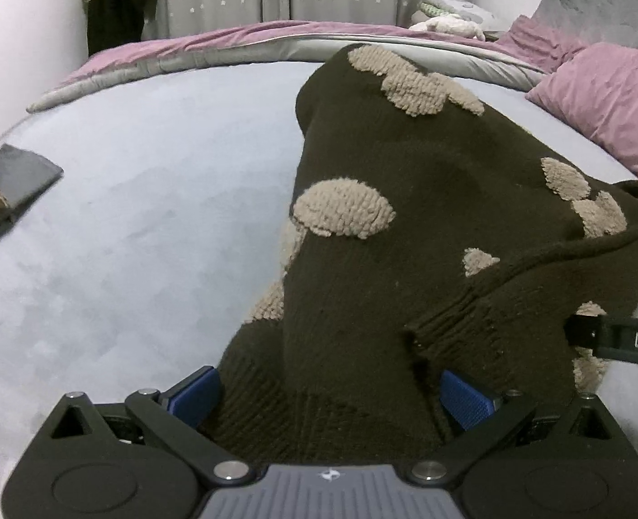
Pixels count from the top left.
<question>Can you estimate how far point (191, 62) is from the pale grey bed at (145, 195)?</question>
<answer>76.1 cm</answer>
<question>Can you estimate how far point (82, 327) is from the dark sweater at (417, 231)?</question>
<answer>22.3 cm</answer>
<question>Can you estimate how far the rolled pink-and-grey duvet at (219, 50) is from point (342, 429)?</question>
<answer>100.4 cm</answer>
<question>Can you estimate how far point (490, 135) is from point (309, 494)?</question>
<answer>24.4 cm</answer>
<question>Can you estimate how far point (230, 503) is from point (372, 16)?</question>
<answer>242.7 cm</answer>
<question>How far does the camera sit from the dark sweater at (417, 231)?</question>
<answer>17.2 cm</answer>
